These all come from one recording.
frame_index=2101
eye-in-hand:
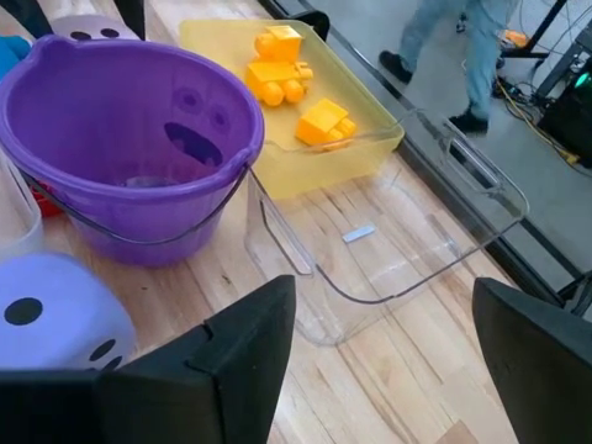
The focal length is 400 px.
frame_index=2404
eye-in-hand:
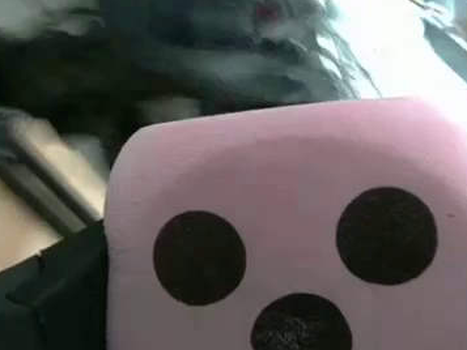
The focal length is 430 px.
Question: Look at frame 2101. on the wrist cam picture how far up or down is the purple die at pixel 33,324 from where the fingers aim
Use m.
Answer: 0.075 metres down.

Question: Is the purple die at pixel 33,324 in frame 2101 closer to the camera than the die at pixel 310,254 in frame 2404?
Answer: Nope.

